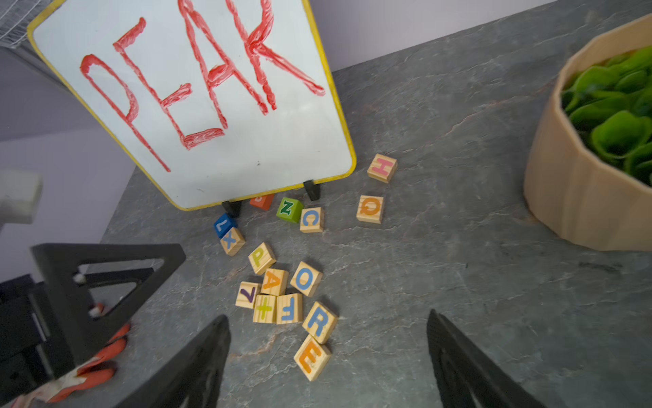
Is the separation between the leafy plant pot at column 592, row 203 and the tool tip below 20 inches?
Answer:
yes
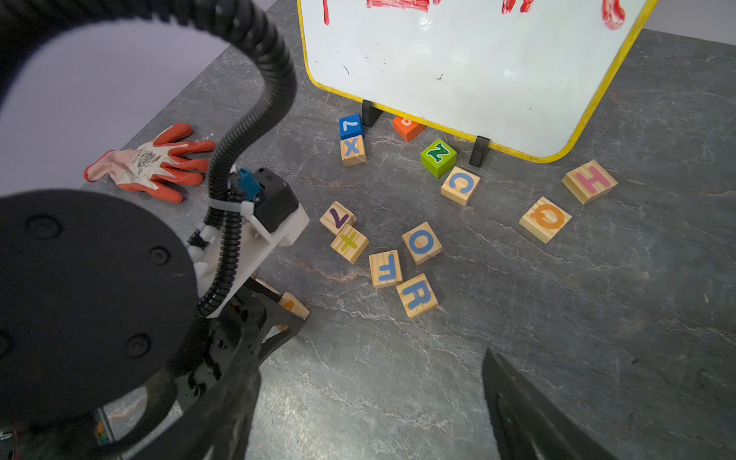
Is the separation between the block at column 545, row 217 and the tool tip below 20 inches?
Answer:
yes
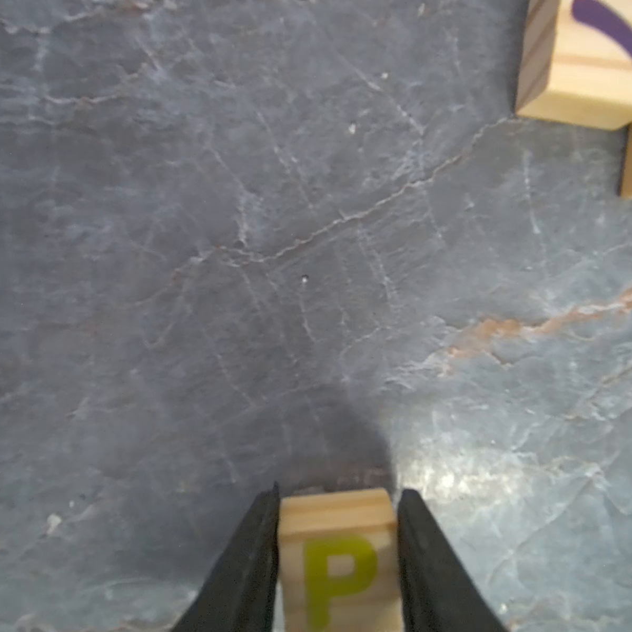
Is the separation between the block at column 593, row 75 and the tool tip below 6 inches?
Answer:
yes
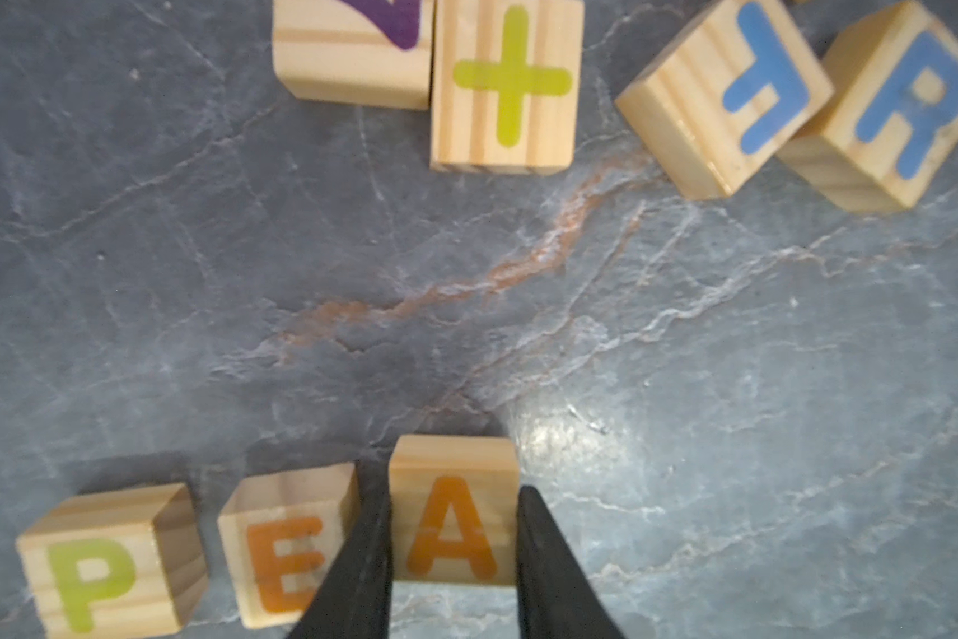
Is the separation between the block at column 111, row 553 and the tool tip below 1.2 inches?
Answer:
no
